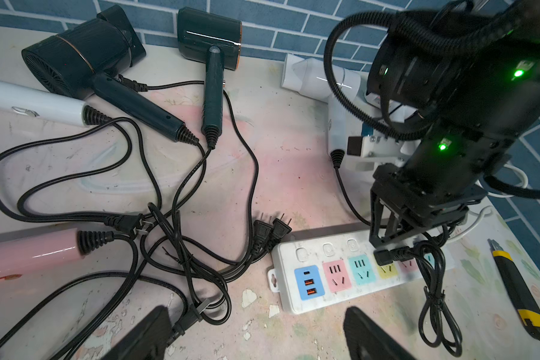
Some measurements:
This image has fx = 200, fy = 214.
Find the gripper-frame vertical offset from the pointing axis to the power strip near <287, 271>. down by 10 cm
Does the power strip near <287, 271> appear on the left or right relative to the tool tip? right
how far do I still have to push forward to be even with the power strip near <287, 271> 12 cm
